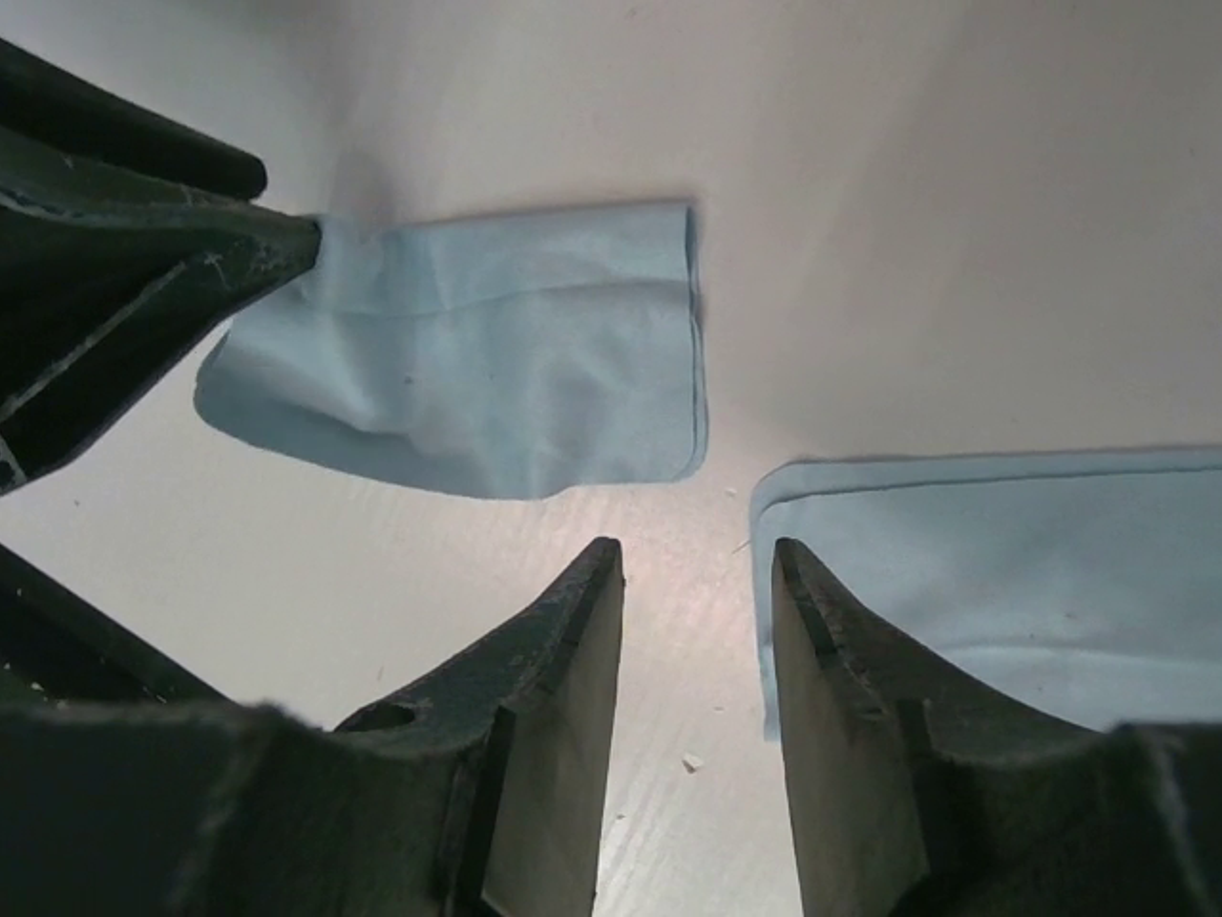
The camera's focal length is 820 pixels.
the light blue cloth at pixel 470,363 grip opening (cm) = 6.9
